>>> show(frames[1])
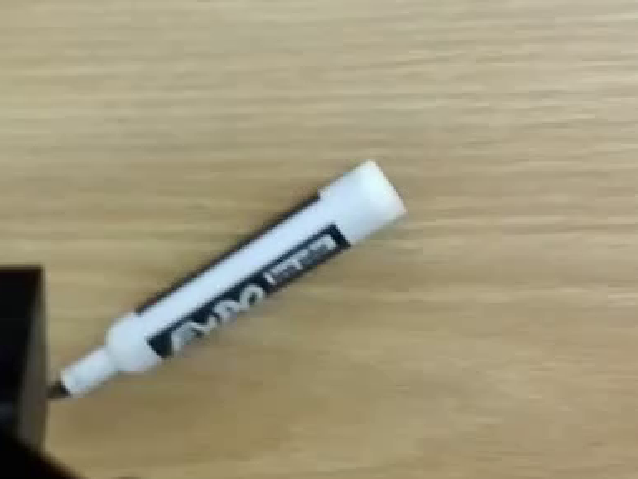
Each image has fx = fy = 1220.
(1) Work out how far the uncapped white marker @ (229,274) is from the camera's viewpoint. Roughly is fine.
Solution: 13 inches.
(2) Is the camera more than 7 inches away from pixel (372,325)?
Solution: Yes.
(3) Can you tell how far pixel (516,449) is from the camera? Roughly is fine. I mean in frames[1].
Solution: 14 inches.
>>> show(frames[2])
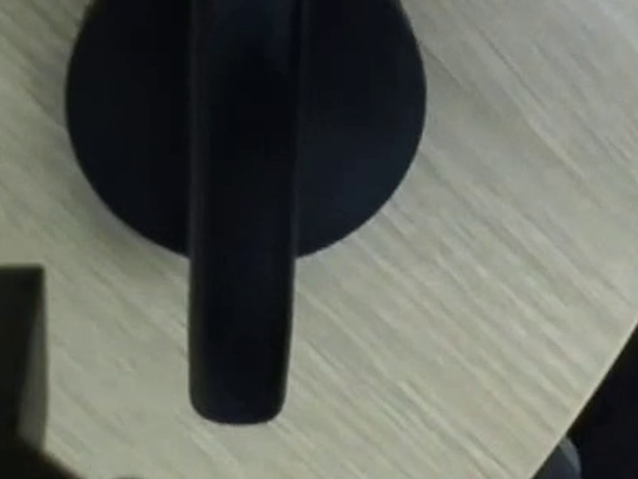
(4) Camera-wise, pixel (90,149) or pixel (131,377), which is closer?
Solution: Pixel (90,149).
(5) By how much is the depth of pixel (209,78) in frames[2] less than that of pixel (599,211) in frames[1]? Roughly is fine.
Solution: 6 inches.
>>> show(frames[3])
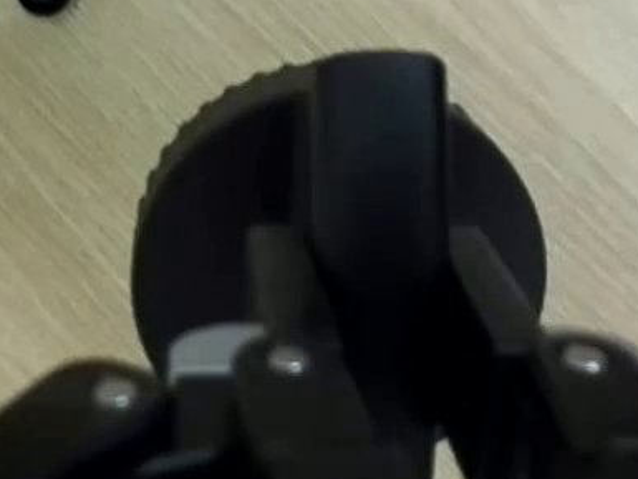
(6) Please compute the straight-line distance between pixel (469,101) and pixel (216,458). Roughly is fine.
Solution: 11 inches.
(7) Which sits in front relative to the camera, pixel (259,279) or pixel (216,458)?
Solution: Pixel (216,458).
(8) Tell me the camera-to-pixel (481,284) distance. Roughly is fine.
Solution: 6 inches.
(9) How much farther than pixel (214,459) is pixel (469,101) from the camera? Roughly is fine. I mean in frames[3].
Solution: 10 inches.
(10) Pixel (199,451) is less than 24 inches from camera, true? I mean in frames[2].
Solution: Yes.
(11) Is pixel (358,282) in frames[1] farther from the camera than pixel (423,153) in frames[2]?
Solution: Yes.
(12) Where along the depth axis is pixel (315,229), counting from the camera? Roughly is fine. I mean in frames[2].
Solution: 9 inches.
